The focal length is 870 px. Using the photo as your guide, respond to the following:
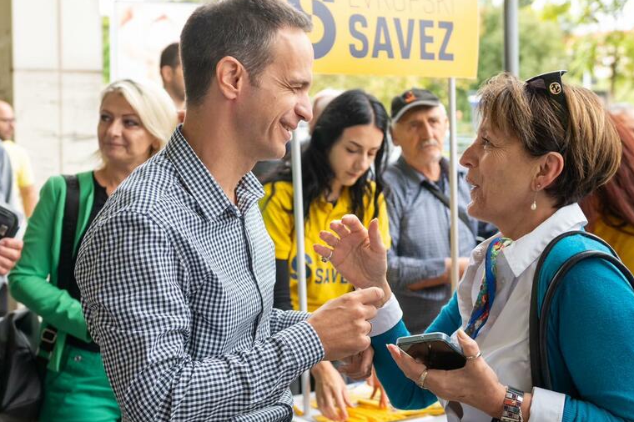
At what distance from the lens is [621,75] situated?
26.7 m

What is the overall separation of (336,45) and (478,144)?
4.36 feet

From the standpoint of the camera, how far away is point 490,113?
2105mm

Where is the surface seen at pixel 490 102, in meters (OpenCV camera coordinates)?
(0.42, -0.26, 2.11)

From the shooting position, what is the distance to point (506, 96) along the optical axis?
2072 millimetres

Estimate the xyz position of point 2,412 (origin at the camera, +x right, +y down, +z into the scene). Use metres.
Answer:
(-1.13, 0.72, 3.15)

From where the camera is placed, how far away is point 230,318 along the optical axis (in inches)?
70.5

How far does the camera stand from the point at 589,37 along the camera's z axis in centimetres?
2564

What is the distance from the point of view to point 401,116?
4.67 m

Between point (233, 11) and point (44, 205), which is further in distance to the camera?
point (44, 205)

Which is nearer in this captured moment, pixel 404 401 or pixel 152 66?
pixel 404 401

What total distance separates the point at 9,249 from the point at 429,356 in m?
1.87

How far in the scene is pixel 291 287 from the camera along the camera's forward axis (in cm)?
365

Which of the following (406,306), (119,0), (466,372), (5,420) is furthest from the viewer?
(119,0)

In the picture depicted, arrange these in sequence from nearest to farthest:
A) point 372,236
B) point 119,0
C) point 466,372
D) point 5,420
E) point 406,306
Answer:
1. point 466,372
2. point 372,236
3. point 5,420
4. point 406,306
5. point 119,0

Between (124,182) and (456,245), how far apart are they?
2.14 meters

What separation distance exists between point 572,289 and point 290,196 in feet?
6.63

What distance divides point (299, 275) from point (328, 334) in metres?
1.58

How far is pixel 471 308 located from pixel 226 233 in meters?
0.72

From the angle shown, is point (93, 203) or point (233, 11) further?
point (93, 203)

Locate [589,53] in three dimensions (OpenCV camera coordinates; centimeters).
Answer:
(790, -456, 2530)

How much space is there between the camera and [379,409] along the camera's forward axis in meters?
3.40

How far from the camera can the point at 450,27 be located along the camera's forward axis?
3720 millimetres
